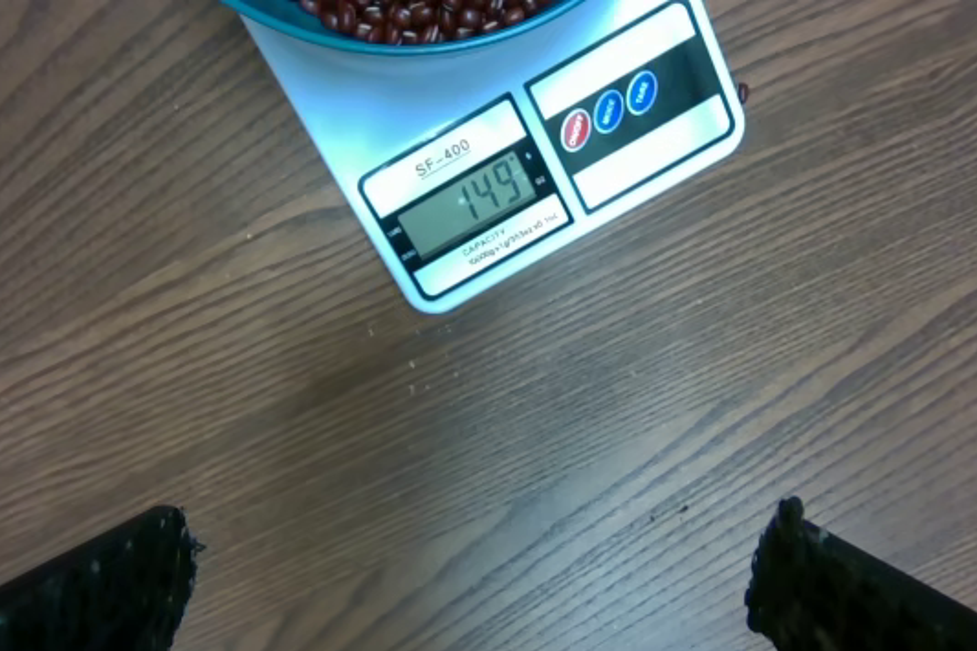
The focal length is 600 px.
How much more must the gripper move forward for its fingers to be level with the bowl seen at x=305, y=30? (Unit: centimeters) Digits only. 12.9
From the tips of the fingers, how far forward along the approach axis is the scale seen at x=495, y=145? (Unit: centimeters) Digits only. 16.7
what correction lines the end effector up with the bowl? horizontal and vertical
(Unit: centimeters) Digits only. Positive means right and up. [-5.4, +7.5]
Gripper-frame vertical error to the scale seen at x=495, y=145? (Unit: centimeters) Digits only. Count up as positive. +3.6
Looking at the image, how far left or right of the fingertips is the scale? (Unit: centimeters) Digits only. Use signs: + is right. +0.4
